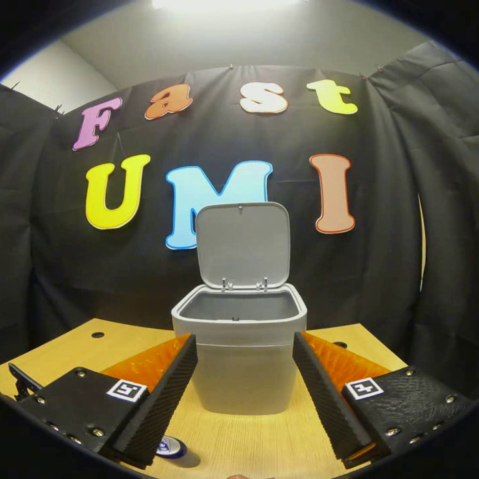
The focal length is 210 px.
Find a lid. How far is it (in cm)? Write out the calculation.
Pixel: (240, 228)
Edges: (197, 248), (289, 244)
Span in the image = sqrt((289 - 197)**2 + (248 - 244)**2) = 92 px
Physical span ~ 18.8 cm
Distance from the camera = focal length * physical span / span in the image = 210 * 18.8 / 92 = 42.9 cm
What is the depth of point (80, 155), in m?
0.650
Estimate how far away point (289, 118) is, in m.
0.623
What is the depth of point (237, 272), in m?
0.439
